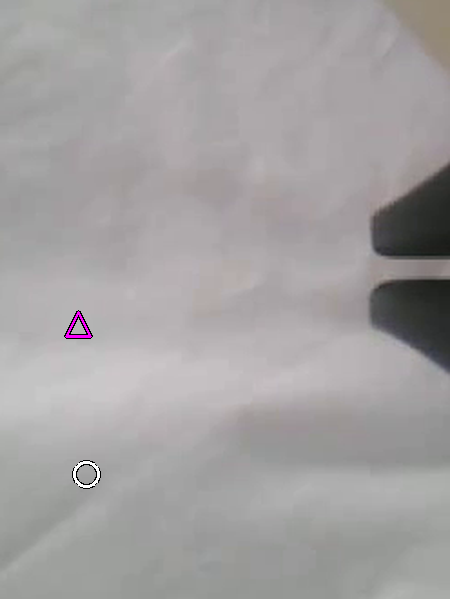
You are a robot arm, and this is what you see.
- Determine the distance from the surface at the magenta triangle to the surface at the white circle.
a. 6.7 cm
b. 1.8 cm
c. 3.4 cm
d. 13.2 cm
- c. 3.4 cm
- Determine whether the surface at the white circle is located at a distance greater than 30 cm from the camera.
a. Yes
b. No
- b. No
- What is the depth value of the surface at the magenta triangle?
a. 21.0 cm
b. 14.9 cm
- a. 21.0 cm
